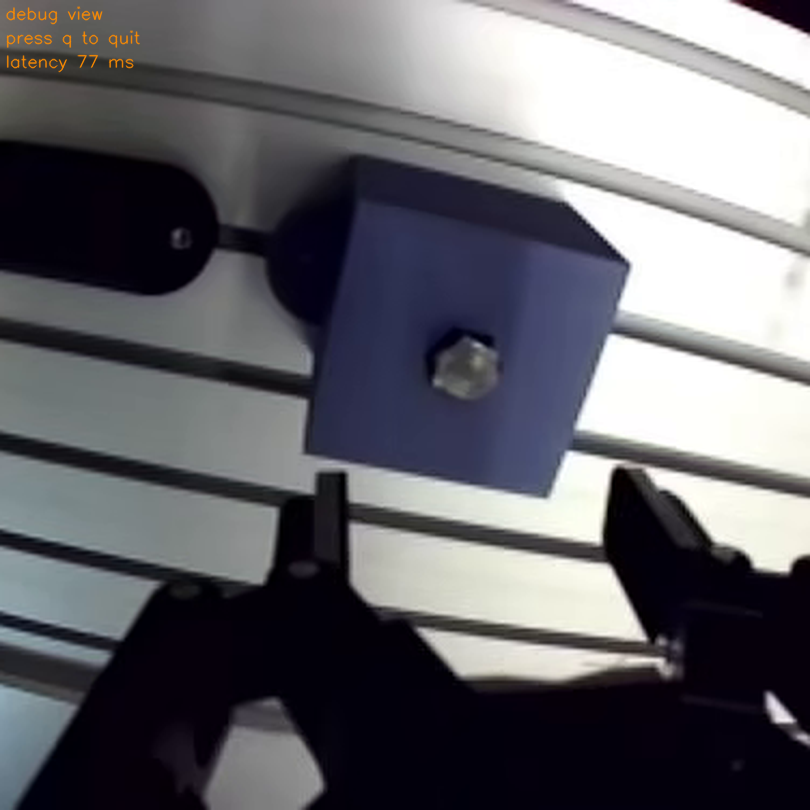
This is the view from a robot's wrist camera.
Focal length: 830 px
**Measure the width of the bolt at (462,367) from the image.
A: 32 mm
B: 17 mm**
B

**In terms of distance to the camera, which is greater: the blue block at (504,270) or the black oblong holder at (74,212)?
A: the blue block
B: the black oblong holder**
B

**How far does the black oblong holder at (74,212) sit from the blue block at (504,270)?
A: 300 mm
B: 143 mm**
B

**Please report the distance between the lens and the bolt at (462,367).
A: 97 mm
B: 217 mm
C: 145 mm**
B

